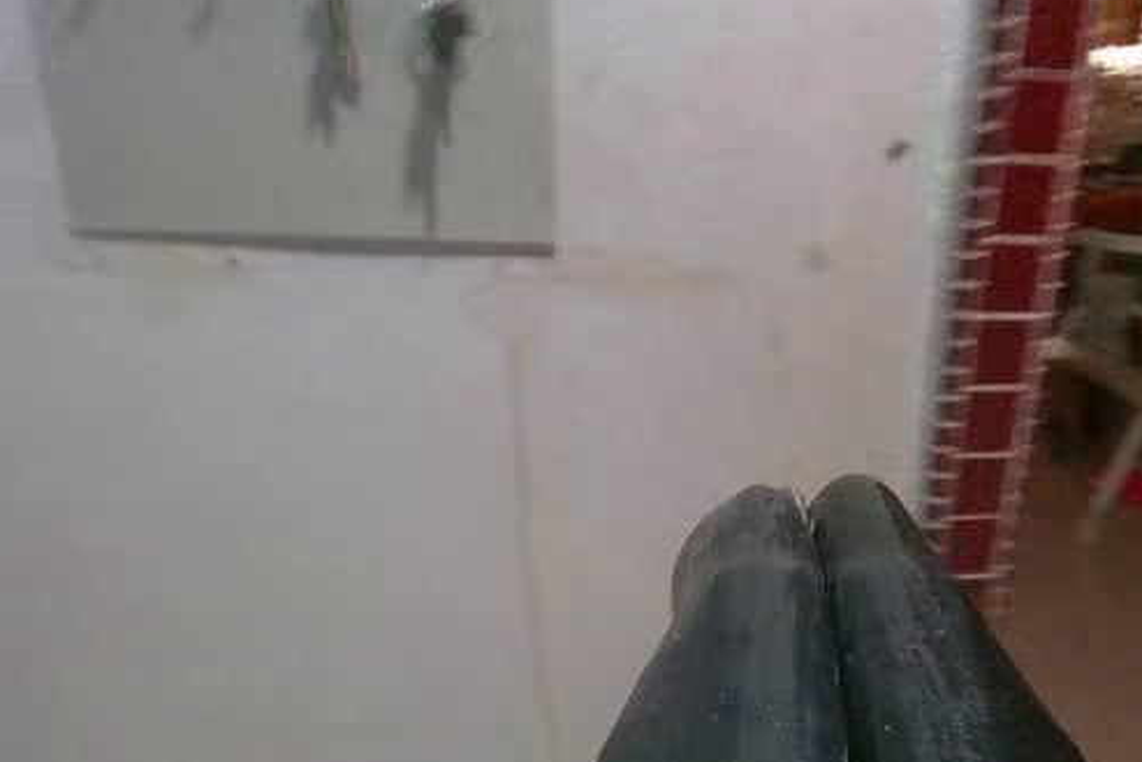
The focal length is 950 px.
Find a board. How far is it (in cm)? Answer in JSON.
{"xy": [276, 89], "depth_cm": 59.8}
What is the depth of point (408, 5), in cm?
59.6
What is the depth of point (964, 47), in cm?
67.1
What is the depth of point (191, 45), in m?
0.58
